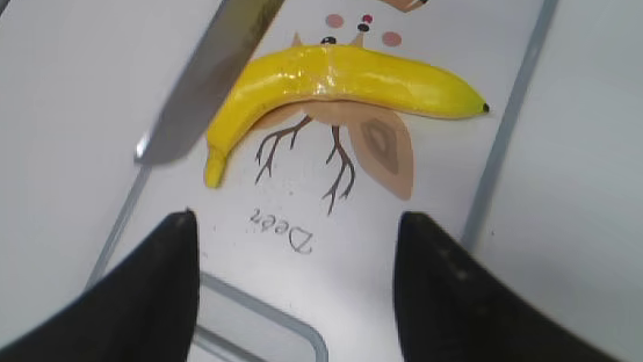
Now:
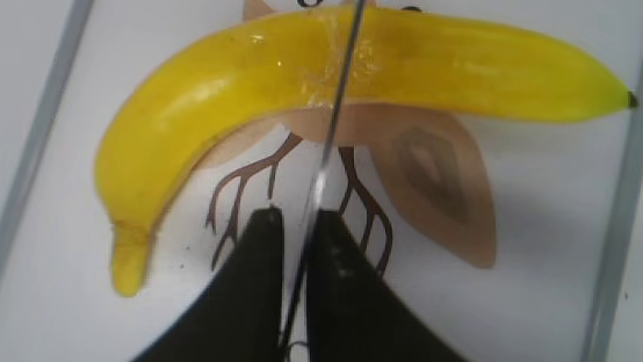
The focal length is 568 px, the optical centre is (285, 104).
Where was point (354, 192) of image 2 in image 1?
[337, 150]
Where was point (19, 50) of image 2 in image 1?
[173, 60]
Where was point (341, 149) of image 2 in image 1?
[333, 126]
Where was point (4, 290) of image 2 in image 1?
[148, 181]
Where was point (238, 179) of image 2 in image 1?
[275, 137]
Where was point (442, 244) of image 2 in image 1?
[382, 183]
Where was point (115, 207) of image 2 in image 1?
[210, 136]
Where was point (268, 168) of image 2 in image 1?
[292, 133]
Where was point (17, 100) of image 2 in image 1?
[168, 85]
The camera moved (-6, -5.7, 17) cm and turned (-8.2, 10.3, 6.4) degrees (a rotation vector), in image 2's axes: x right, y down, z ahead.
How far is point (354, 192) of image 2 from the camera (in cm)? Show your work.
Same point in image 1: (337, 150)
Lens distortion: small
Corrected for the turn = (337, 150) rotated by (8.2, -10.3, -6.4) degrees = (235, 68)
Disparity in y = 68 - 192 = -124 px
Pixels from centre = 68 - 104 = -36 px
Depth = (focal length * move down - pixels from centre * move ahead) / disparity = (568 * (-5.7) - (-36) * 17) / (-124) = (-3237.6 - (-612)) / (-124) = -2625.6 / (-124) = 21.2 cm
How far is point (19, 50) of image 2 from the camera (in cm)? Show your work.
Same point in image 1: (173, 60)
Lens distortion: small
Corrected for the turn = (173, 60) rotated by (8.2, -10.3, -6.4) degrees = (49, -8)
Disparity in y = -8 - 50 = -58 px
Pixels from centre = -8 - 104 = -112 px
Depth = (focal length * move down - pixels from centre * move ahead) / disparity = (568 * (-5.7) - (-112) * 17) / (-58) = (-3237.6 - (-1904)) / (-58) = -1333.6 / (-58) = 23.0 cm
